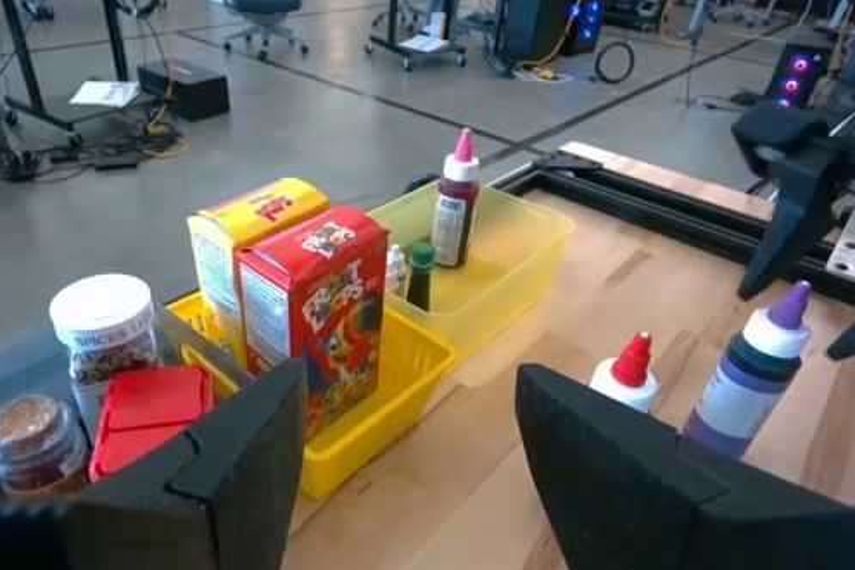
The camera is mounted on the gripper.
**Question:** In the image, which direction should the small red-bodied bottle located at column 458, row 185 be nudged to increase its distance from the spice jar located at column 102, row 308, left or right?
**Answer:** Right

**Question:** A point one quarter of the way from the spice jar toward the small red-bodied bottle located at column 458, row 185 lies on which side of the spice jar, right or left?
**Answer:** Right

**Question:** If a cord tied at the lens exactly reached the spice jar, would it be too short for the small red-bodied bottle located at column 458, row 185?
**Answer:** Yes

